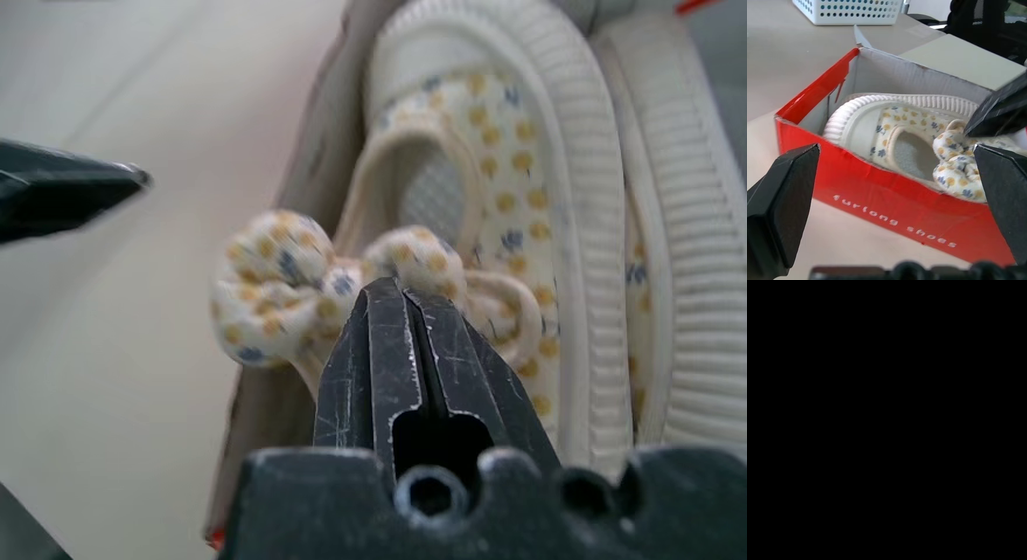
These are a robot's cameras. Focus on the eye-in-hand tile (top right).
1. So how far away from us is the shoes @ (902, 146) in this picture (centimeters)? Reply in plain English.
Seen from the camera, the shoes @ (902, 146) lies at a depth of 16.9 cm.
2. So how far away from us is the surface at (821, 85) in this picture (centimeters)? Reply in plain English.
From where the picture was taken, the surface at (821, 85) is about 19.6 cm away.
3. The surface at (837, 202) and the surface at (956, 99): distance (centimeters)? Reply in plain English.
The surface at (837, 202) and the surface at (956, 99) are 14.6 cm apart.
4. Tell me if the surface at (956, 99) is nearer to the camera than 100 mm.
No
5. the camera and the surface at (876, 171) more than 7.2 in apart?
No
